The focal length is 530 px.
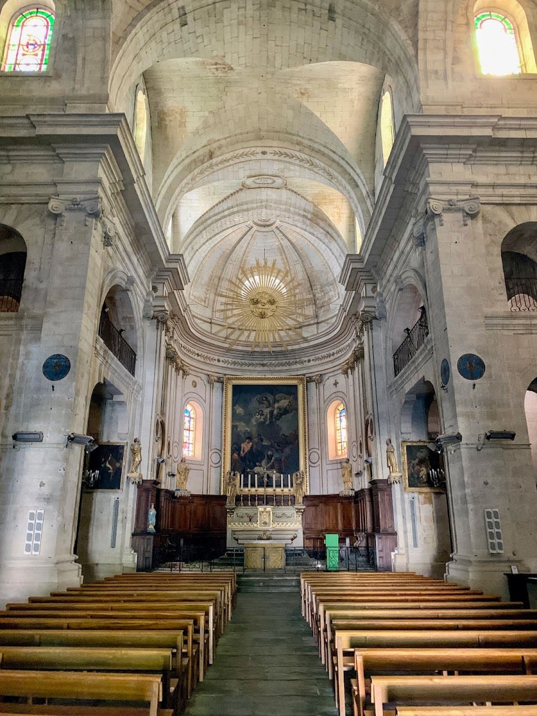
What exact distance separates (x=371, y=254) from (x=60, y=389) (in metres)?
10.4

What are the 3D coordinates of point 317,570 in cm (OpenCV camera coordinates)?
(144, 628, 1557)

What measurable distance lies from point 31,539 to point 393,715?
318 inches

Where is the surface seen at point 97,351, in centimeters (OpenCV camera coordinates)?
(-415, -15, 1280)

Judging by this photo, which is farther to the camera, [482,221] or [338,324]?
[338,324]

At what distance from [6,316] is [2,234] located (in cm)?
305

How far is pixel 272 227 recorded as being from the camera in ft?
85.6

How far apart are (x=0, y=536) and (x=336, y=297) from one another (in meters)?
19.5

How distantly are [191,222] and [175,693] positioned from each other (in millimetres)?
20109

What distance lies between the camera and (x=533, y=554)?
32.2 ft

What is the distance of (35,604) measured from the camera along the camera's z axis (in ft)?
21.4

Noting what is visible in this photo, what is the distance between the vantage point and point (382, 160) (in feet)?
56.0

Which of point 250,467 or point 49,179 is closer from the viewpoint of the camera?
point 49,179

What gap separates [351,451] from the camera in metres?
22.7

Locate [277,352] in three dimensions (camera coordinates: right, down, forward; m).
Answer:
(0.47, -0.29, 27.03)

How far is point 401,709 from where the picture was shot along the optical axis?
9.26 ft

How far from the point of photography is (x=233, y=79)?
1727 centimetres

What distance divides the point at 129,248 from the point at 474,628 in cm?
1321

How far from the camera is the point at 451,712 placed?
277 cm

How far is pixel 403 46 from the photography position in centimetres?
1330

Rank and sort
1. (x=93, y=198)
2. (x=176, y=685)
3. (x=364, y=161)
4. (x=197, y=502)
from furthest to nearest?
(x=197, y=502) > (x=364, y=161) > (x=93, y=198) > (x=176, y=685)

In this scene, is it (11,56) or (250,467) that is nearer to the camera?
(11,56)

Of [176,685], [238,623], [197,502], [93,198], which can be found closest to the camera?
[176,685]
